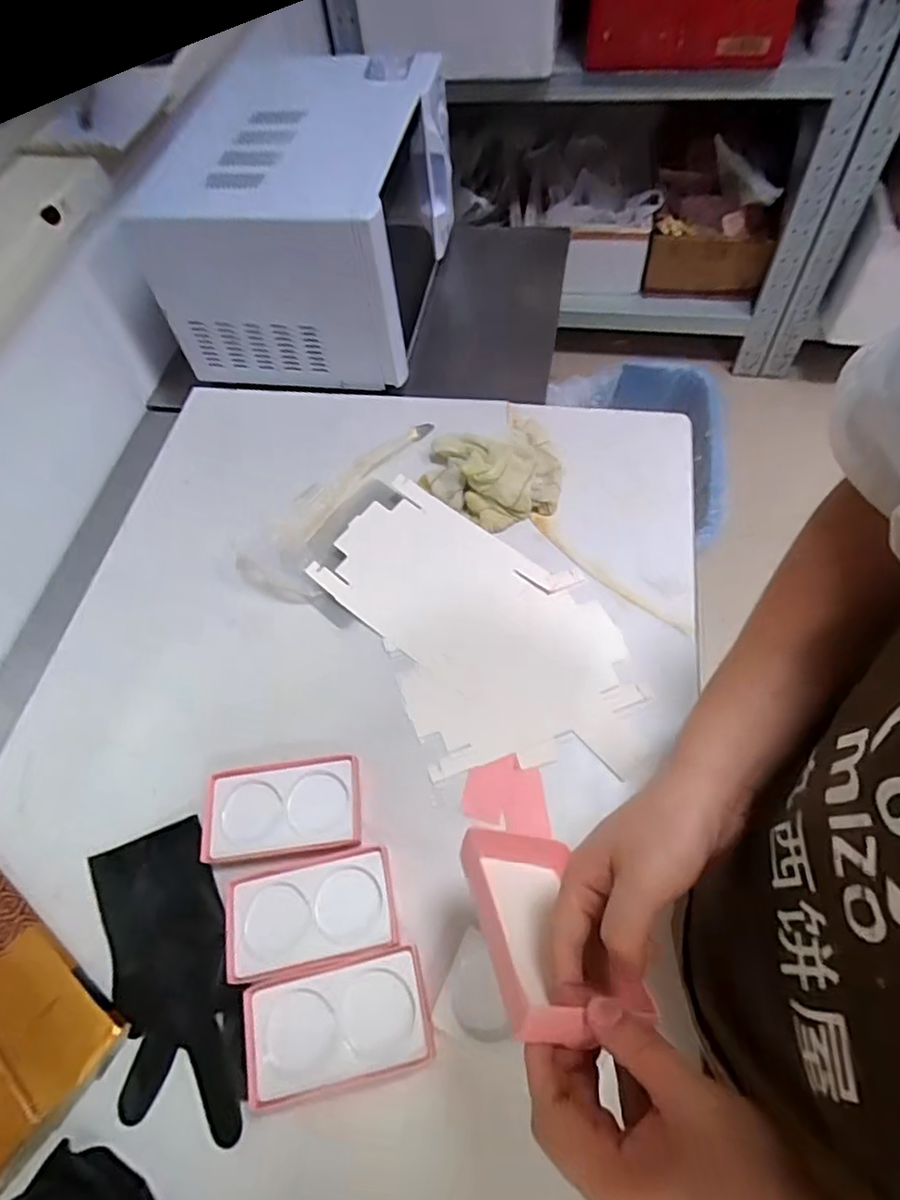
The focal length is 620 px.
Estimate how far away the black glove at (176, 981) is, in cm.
54.8
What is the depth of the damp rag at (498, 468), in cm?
76.6
